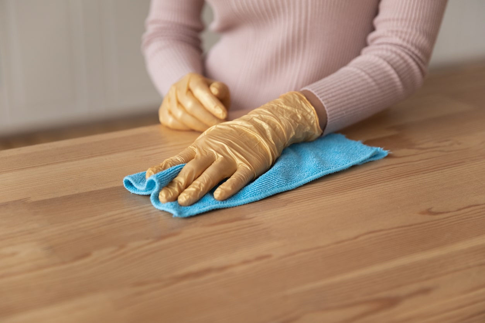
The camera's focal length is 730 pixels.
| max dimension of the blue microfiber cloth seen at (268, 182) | 12 in |
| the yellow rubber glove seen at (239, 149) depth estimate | 35 in |
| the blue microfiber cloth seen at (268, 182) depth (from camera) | 33 in |
